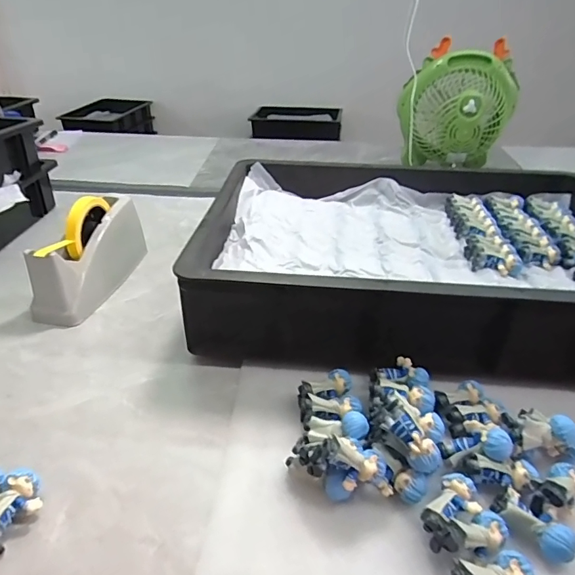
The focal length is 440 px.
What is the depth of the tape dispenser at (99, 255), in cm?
64.4
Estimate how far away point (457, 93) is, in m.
0.92
